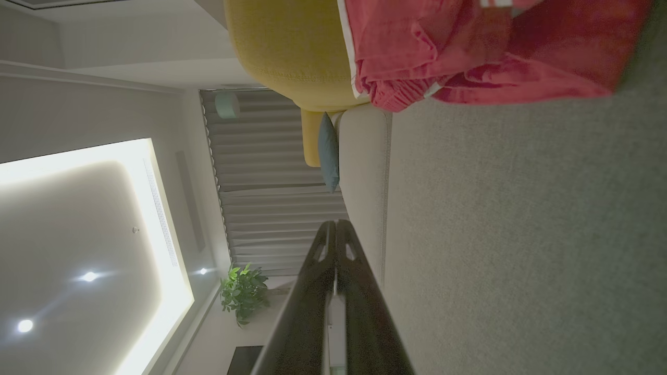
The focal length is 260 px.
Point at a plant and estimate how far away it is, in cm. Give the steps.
Position in the image: (244, 288)
Endpoints: (223, 309), (262, 275)
Apparent span = √((262 - 223)² + (309 - 275)²) = 52 px
Physical span ≈ 70.3 cm
Depth = focal length · physical span / apparent span = 260 · 70.3 / 52 = 351.5 cm
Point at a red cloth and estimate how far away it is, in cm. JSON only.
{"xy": [547, 55], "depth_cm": 10.0}
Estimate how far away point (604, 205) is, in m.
0.104
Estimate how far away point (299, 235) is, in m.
4.294
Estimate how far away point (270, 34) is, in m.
0.470
